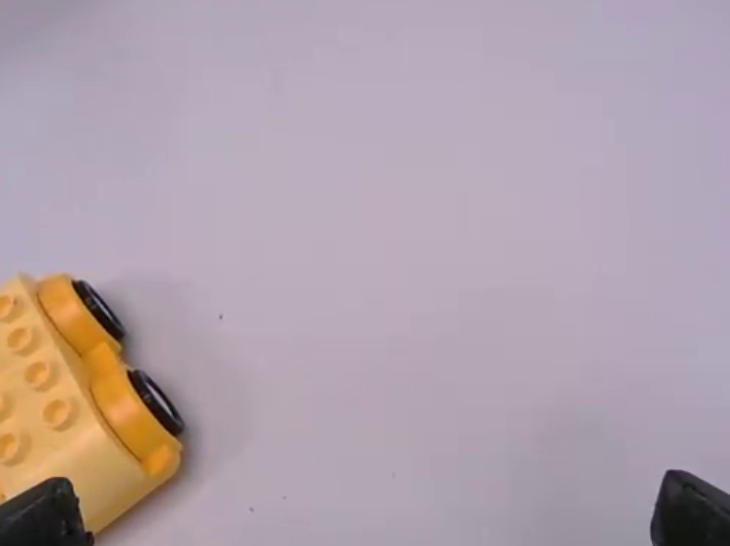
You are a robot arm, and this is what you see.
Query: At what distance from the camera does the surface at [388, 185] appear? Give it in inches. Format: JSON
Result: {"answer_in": 10.0}
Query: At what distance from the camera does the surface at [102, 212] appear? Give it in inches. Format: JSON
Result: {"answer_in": 10.4}
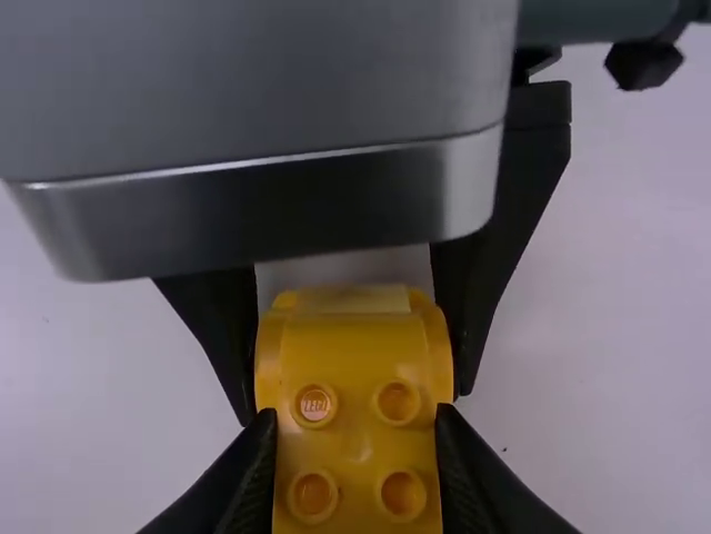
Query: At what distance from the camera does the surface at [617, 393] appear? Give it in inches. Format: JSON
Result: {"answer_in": 5.7}
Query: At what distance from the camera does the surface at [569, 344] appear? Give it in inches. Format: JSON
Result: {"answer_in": 5.9}
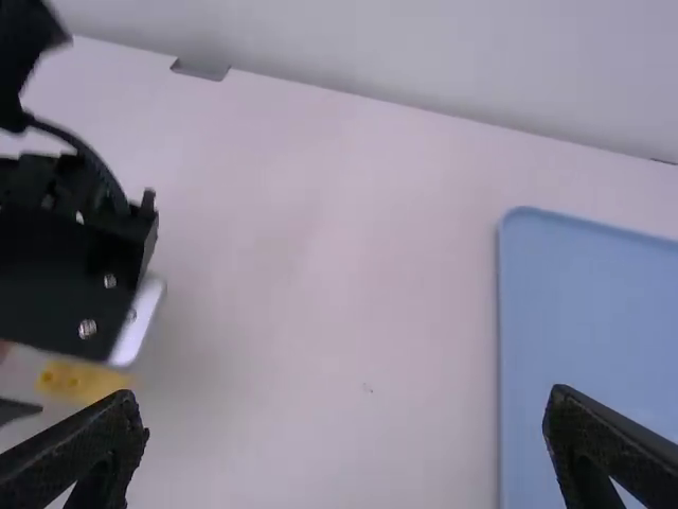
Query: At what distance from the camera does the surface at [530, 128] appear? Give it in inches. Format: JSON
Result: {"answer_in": 20.0}
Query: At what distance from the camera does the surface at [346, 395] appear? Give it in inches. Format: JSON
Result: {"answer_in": 11.6}
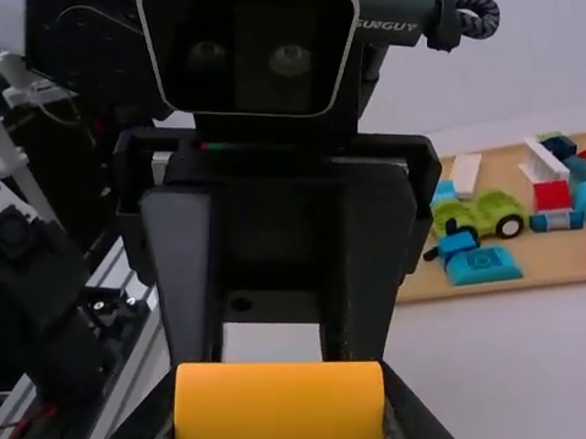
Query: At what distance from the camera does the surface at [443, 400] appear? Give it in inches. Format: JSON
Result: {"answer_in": 14.8}
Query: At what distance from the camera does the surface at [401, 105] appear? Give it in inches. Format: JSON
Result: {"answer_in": 29.8}
